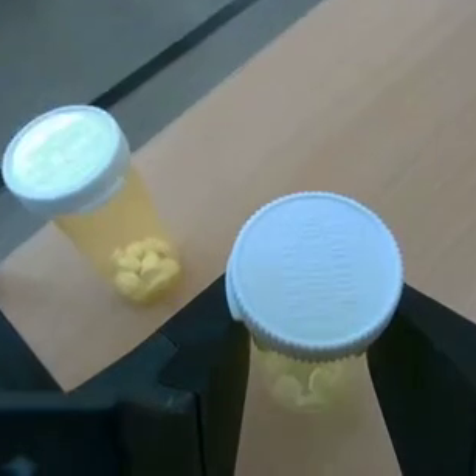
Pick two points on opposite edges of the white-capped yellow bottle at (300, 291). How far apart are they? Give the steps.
True size ≈ 2.4 cm
Endpoints: (232, 251), (376, 336)
Size in the image = √((376 − 232)² + (336 − 251)²) = 167 px
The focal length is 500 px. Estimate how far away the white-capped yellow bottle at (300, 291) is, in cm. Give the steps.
Distance from the camera = focal length × true size ÷ size in the image = 500 × 2.4 ÷ 167 = 7.2 cm
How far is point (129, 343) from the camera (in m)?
0.145
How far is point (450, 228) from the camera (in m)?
0.154
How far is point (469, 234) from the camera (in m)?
0.152
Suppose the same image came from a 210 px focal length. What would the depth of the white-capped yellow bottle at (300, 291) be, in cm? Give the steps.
Distance from the camera = focal length × true size ÷ size in the image = 210 × 2.4 ÷ 167 = 3.0 cm
